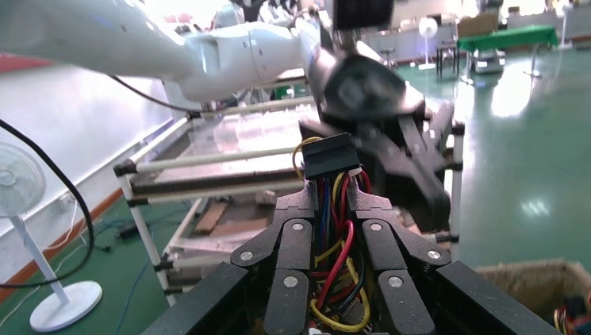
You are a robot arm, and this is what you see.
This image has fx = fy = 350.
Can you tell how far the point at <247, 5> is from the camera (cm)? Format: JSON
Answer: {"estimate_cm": 234}
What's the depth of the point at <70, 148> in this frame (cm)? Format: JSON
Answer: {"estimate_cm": 283}
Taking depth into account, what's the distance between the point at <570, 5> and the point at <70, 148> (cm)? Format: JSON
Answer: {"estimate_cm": 735}
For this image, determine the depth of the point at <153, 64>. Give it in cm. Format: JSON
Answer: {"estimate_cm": 47}
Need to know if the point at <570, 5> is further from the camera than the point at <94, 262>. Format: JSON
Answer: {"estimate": true}
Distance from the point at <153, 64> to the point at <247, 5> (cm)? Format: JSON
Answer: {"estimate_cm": 210}
